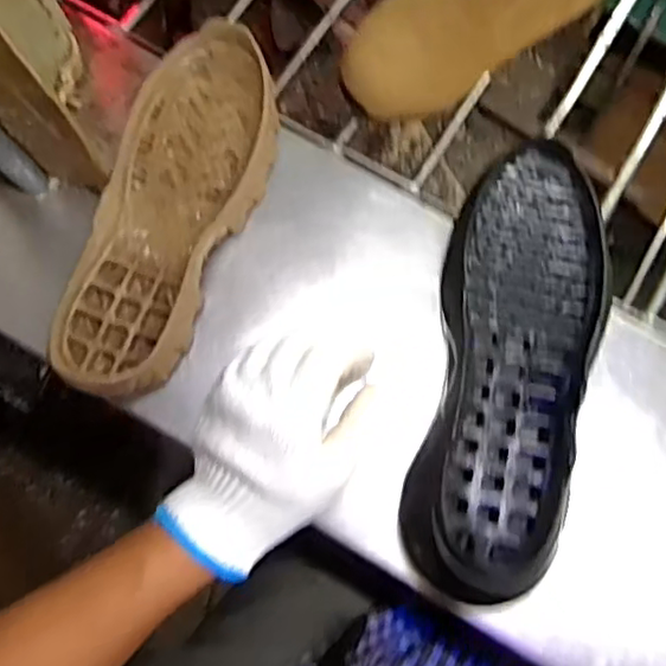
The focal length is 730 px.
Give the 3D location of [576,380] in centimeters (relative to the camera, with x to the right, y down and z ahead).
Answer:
(16.1, 3.2, 47.9)

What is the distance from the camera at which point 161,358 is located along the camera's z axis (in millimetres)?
492

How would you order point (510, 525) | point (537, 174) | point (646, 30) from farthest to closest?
point (646, 30) > point (537, 174) > point (510, 525)

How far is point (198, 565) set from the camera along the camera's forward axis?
448mm

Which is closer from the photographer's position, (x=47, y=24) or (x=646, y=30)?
(x=47, y=24)

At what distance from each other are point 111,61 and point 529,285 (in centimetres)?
36.1

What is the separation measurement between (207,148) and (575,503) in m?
0.365

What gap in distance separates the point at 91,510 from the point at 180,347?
2.438 ft

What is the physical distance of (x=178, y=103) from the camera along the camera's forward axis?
545 millimetres

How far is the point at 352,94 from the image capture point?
545 millimetres

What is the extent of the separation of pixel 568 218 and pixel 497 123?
33.4 cm

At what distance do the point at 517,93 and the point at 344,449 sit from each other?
54.4 centimetres

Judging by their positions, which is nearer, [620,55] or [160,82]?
[160,82]

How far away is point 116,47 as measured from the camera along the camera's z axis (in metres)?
0.562

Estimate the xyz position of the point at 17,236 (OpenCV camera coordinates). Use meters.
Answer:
(-0.231, -0.072, 0.548)

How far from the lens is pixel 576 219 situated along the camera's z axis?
51.6cm

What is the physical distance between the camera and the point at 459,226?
0.521 meters

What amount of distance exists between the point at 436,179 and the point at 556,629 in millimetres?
488

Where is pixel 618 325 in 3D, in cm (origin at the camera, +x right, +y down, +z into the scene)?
(20.5, -0.6, 51.7)

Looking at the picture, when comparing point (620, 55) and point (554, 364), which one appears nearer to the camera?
point (554, 364)

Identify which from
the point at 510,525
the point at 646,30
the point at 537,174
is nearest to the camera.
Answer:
the point at 510,525

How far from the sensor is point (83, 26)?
0.569 metres

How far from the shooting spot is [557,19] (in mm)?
559
